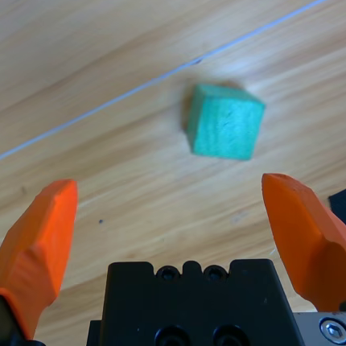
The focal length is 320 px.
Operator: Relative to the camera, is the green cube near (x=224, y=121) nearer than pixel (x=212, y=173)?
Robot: yes
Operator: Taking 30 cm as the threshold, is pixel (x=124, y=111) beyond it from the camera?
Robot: no
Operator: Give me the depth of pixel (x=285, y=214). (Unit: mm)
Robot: roughly 117 mm
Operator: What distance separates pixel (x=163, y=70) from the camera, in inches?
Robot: roughly 8.9 in
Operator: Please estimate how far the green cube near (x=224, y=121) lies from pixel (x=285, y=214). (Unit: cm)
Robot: roughly 10.0 cm
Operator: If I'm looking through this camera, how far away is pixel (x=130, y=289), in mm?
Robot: roughly 73 mm
